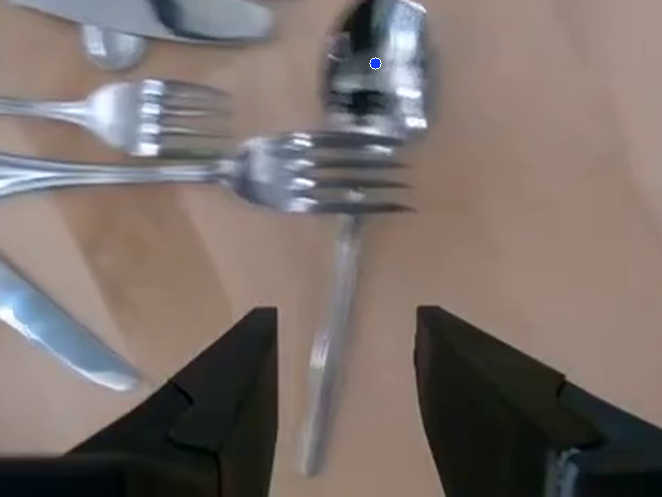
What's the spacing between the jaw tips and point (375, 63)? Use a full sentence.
Measured from the fingertips, point (375, 63) is 0.110 metres away.
